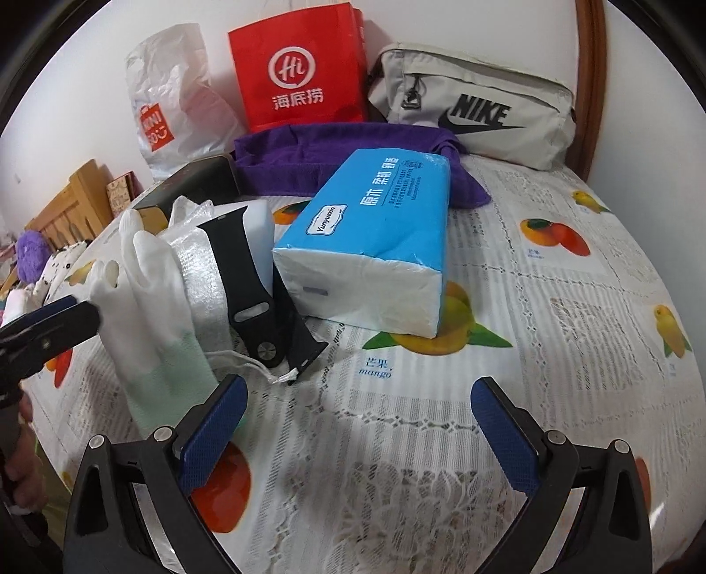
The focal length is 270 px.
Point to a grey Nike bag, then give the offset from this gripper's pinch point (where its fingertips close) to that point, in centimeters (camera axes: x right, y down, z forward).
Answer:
[472,106], offset (17.2, -32.8, 17.9)

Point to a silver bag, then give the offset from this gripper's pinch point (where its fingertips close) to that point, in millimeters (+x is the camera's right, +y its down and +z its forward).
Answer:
(203, 283), offset (-93, -46, 14)

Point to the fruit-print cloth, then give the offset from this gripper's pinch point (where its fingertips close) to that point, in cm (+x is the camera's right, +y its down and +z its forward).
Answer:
(552, 318), offset (13.3, -2.3, 2.5)

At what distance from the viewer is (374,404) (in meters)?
0.130

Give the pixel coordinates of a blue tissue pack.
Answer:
[375,247]

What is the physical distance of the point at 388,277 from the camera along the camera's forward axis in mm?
126

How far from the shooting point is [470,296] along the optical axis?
0.173 metres

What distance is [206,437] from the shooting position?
0.228 feet

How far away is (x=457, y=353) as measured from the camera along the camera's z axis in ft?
0.477

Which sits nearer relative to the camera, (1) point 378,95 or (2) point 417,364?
(2) point 417,364

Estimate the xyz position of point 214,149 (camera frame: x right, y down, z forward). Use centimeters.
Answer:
(-27.9, -29.1, 41.5)

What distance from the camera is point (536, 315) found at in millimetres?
157

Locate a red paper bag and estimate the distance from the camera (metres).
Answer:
(300,75), 0.346 metres

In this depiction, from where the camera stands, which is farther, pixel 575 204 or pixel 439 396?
pixel 575 204

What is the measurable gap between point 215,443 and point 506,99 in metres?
0.499

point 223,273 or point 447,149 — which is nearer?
point 223,273

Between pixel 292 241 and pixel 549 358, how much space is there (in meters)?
0.165

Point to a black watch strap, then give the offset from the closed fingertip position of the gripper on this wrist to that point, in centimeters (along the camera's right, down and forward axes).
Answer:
[247, 283], offset (-6.3, -4.6, 1.3)

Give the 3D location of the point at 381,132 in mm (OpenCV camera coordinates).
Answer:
(37, -274, 385)

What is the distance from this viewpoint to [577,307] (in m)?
0.157

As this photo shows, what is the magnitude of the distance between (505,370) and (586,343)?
0.244 feet

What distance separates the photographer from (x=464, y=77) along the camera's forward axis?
0.290 m

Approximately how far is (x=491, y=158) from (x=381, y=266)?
0.386 metres
